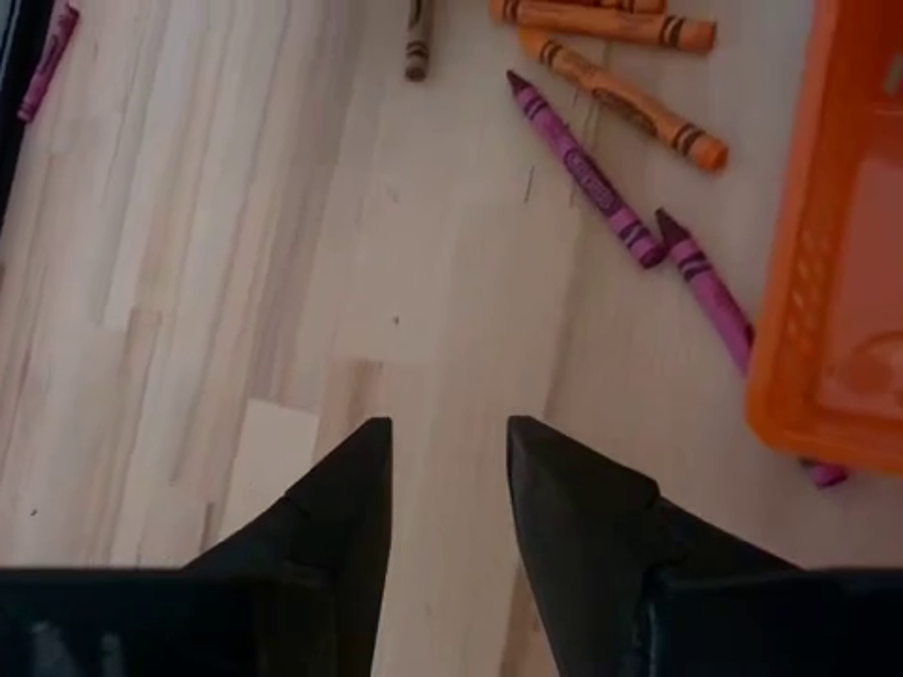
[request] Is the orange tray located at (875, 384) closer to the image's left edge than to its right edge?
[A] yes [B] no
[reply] [B] no
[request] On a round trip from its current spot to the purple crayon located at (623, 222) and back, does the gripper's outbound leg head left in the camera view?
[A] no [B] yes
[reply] [A] no
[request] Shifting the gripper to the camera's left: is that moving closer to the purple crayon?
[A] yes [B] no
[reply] [B] no
